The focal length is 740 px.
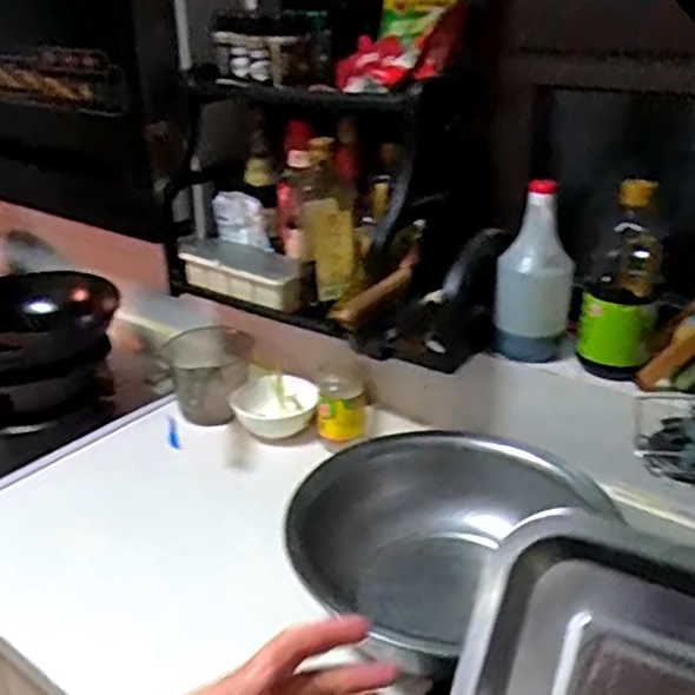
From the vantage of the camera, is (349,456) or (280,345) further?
(280,345)

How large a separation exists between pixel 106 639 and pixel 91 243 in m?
0.73

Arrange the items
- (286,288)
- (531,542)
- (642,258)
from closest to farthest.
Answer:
(531,542), (642,258), (286,288)

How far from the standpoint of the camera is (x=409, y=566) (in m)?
0.83

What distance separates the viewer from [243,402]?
113.4cm

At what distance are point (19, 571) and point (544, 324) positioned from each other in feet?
2.95

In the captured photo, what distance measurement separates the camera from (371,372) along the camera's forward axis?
1092 millimetres

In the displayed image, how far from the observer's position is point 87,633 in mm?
1237

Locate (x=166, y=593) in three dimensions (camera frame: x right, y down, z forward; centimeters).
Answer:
(-30.2, 41.0, 123.1)

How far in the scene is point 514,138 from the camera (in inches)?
35.48

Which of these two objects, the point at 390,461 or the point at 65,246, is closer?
the point at 390,461

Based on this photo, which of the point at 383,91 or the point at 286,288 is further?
the point at 286,288

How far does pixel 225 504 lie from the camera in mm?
1174

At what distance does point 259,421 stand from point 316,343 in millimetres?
162

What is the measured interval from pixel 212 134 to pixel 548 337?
0.55 meters

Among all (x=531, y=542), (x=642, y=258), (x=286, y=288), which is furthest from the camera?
(x=286, y=288)

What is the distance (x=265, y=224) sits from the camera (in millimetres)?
1100

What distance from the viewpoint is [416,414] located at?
3.598 ft

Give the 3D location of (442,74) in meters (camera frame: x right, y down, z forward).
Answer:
(0.112, -0.321, 0.868)

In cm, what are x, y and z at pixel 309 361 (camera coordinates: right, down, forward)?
(-6.0, 2.1, 115.4)

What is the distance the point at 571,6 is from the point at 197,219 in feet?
2.12

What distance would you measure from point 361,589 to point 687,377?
1.410 ft

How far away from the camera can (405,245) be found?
0.96 m
